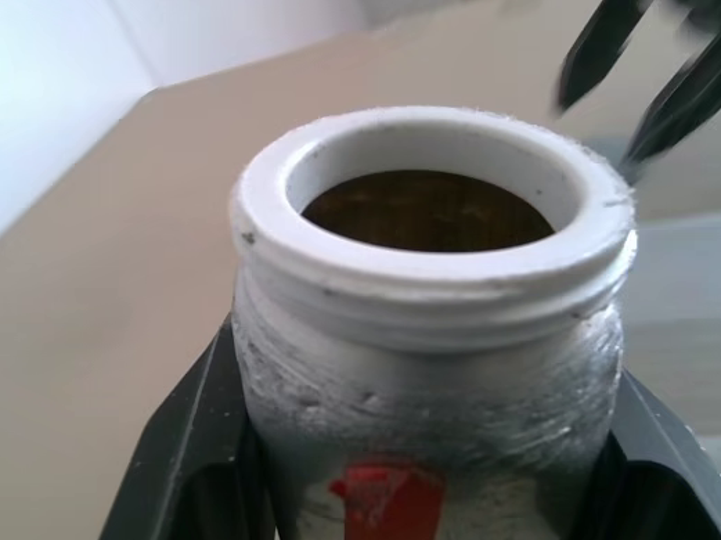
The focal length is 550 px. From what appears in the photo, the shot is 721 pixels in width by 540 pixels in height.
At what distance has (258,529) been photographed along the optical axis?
0.07 m

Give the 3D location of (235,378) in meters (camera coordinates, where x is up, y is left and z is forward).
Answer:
(-0.014, 0.016, 0.070)

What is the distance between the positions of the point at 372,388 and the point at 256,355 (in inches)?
0.54

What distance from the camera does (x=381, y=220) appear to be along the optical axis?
0.07 meters

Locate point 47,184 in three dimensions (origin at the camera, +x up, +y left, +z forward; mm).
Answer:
(112, 412, 698)

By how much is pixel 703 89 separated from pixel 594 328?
23.7 cm

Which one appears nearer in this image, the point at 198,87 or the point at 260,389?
the point at 260,389

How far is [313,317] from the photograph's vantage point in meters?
0.05

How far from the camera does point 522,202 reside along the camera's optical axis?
0.217 ft

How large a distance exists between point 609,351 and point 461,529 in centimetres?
2.6

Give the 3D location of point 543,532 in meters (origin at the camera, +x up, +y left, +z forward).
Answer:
(-0.031, -0.022, 0.065)

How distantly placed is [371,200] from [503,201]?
1.6 cm

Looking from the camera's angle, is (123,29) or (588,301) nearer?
(588,301)

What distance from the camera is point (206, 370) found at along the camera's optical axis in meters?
0.07

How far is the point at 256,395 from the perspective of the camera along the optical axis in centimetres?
6.1

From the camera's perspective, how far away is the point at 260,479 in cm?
6.6

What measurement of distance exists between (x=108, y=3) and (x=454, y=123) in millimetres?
926

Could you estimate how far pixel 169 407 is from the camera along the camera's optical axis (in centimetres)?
6.7

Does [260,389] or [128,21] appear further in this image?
[128,21]

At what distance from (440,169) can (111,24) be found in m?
0.91

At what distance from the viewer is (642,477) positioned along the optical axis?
0.06m
